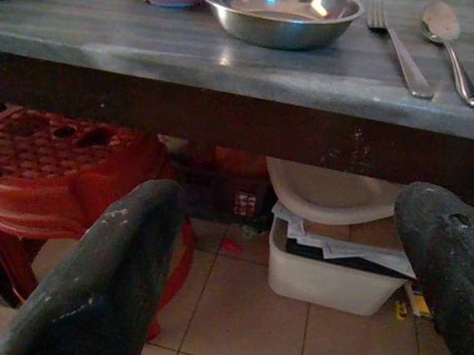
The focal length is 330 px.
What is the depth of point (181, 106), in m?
0.277
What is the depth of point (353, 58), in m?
0.281
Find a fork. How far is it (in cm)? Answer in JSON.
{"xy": [419, 86], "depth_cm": 24.5}
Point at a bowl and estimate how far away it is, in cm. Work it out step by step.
Position in the image: (276, 24)
Edge pixels: (215, 16), (359, 16)
Size in pixels = 359 - 215 = 144 px
Physical size ≈ 11.8 cm
Depth = focal length · physical size / size in pixels = 330 · 11.8 / 144 = 27.0 cm
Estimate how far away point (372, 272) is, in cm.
70.6
